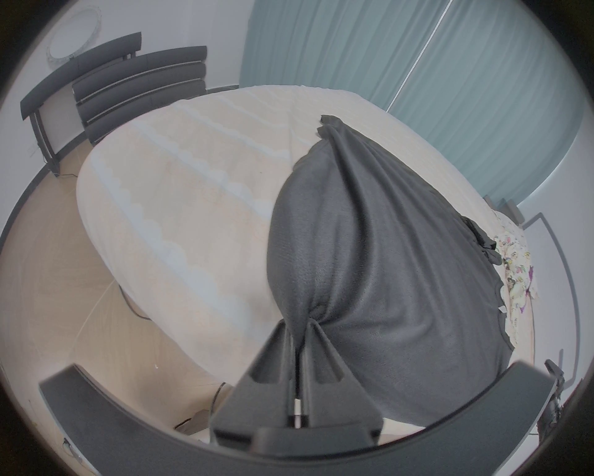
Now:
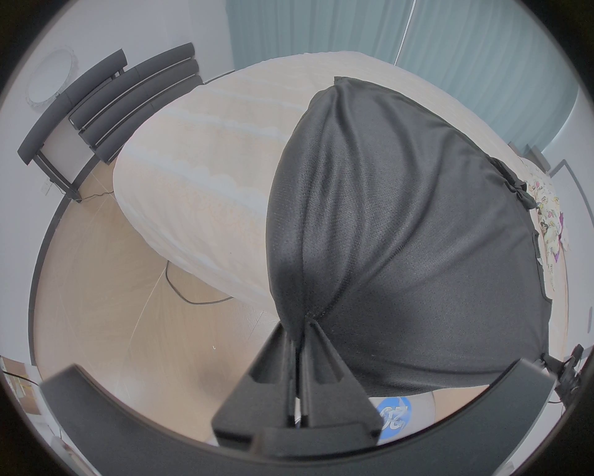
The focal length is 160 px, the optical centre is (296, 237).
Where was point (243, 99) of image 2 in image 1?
[212, 128]
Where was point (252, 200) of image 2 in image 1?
[171, 258]
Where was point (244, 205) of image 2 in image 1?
[163, 262]
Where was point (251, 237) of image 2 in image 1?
[164, 298]
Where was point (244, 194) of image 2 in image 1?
[166, 250]
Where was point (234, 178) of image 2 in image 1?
[163, 228]
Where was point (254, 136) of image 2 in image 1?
[199, 178]
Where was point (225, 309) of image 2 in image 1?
hidden
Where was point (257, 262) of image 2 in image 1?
[168, 323]
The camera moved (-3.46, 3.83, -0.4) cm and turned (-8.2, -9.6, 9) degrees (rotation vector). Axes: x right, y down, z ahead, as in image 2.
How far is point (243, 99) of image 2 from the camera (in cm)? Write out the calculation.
Same point in image 1: (212, 128)
Lens distortion: too large to triangulate
Depth by eye: about 17.6 cm
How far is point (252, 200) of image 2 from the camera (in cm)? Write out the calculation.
Same point in image 1: (171, 258)
Lens distortion: too large to triangulate
Depth by eye: about 11.1 cm
